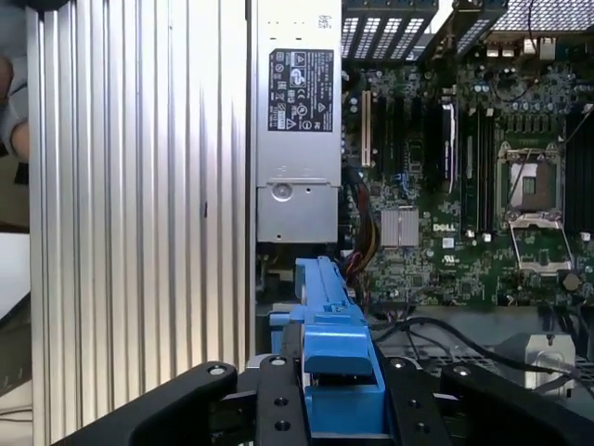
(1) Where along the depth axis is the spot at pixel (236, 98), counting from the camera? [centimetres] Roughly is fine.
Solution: 47 centimetres
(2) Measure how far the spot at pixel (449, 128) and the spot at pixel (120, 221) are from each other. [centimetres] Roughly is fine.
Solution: 40 centimetres
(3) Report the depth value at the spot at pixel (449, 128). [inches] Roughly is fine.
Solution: 14 inches
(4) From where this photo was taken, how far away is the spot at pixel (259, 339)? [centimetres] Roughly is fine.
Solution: 30 centimetres
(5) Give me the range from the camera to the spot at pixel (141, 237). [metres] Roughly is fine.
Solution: 0.47 metres
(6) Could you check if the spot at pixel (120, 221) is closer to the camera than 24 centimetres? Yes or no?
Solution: No
